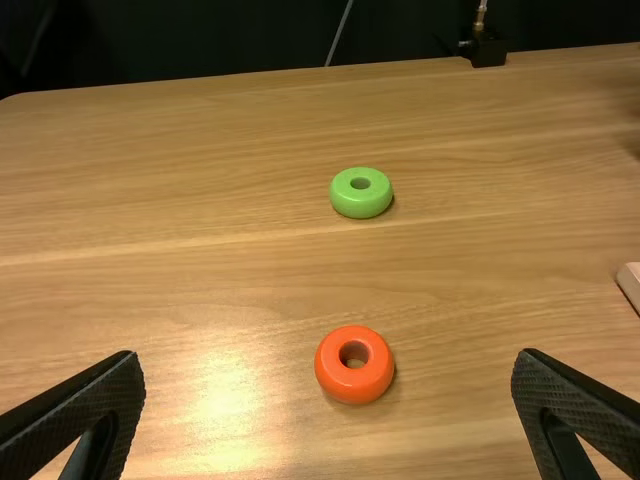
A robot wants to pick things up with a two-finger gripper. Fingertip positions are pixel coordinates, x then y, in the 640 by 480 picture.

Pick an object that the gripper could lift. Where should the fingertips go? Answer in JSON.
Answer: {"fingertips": [[317, 198], [404, 199]]}

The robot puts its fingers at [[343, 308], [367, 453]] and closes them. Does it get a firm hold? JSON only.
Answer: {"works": true}

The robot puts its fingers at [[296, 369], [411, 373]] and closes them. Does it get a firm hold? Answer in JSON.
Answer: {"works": true}

